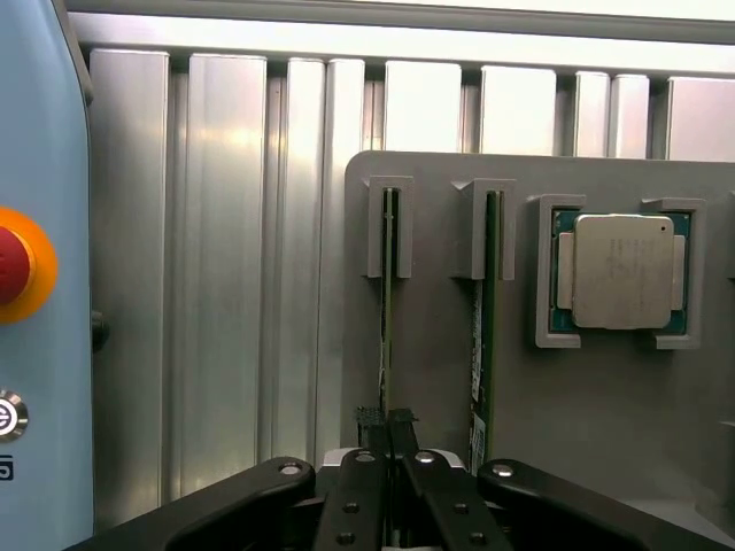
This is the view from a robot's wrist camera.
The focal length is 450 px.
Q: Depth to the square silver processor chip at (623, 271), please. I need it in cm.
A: 16.8
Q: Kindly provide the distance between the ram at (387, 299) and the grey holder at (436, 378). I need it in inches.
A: 1.7
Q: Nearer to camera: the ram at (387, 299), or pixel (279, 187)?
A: ram at (387, 299)
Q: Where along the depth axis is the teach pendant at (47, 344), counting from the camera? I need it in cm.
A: 14.8
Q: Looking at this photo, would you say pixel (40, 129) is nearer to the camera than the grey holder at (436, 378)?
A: Yes
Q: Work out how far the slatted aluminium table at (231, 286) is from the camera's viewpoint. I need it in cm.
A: 18.6
